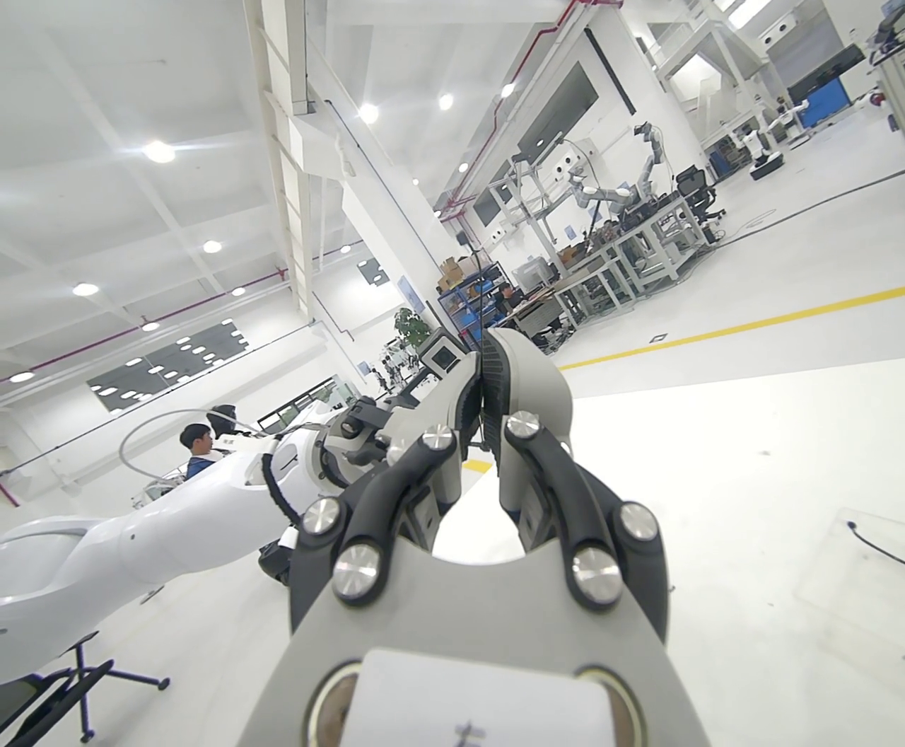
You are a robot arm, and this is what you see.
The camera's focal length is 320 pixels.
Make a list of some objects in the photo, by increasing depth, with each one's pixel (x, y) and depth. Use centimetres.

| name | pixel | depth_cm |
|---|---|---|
| metal workbench | [669, 238] | 379.7 |
| metal workbench | [583, 296] | 434.9 |
| blue screen | [827, 100] | 528.7 |

